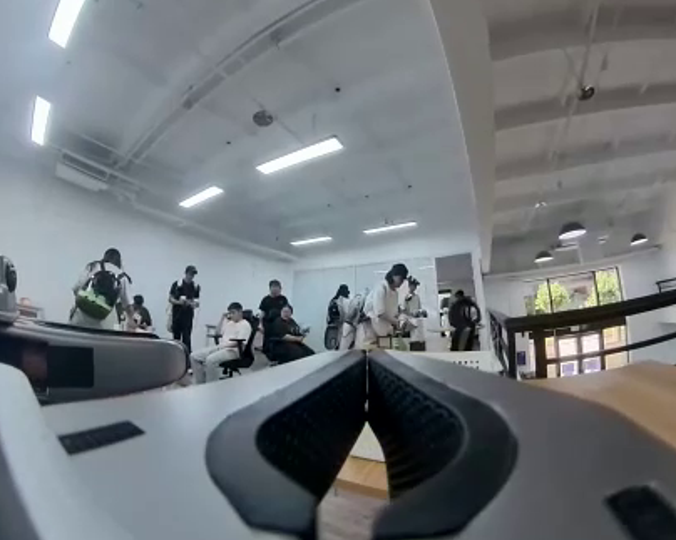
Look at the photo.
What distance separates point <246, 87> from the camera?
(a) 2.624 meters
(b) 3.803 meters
a
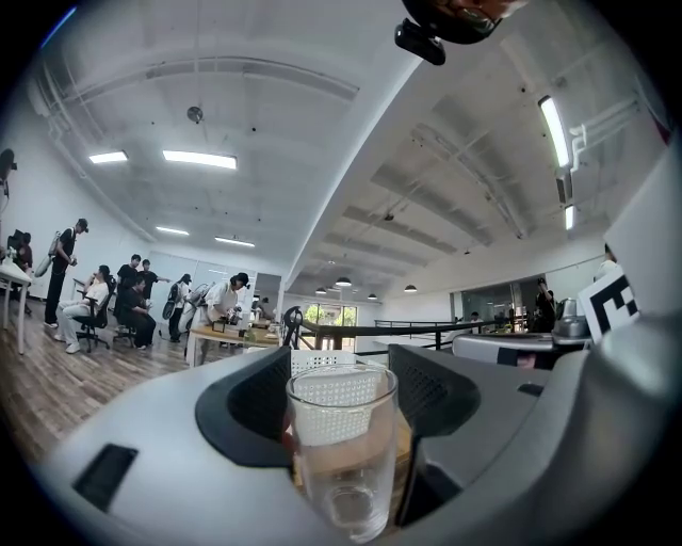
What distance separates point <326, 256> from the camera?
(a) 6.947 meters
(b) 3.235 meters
a
